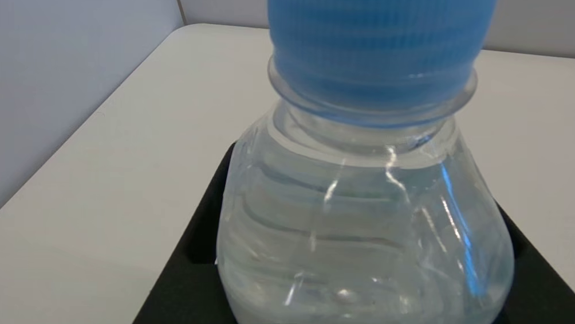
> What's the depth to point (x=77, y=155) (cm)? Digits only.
28.0
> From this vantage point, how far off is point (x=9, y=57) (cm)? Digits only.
24.6
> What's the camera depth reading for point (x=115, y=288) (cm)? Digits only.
20.5
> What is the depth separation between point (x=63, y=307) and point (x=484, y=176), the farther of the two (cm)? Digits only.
3.9
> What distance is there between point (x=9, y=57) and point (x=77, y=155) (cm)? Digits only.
7.4
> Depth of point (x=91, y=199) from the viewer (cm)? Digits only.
25.0
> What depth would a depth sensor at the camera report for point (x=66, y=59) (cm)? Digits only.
28.5
